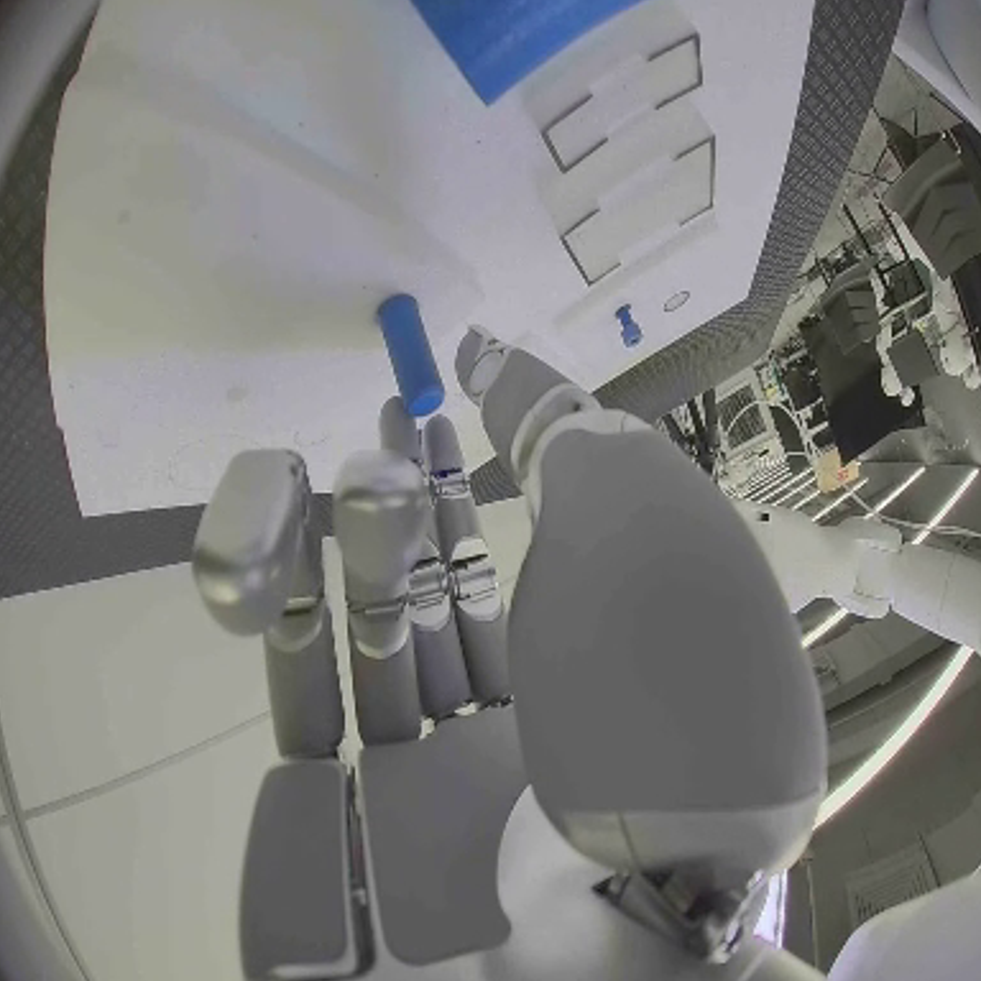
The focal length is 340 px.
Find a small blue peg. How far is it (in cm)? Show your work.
Location: (410, 353)
Endpoints: (391, 295), (429, 414)
Size in the image = sqrt((429 - 391)**2 + (414 - 295)**2) = 125 px
Real size ~ 4.7 cm
Distance from the camera = focal length * real size / size in the image = 340 * 4.7 / 125 = 12.8 cm
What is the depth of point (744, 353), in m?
0.496
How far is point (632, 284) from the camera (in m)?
0.191
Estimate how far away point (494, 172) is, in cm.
9.9
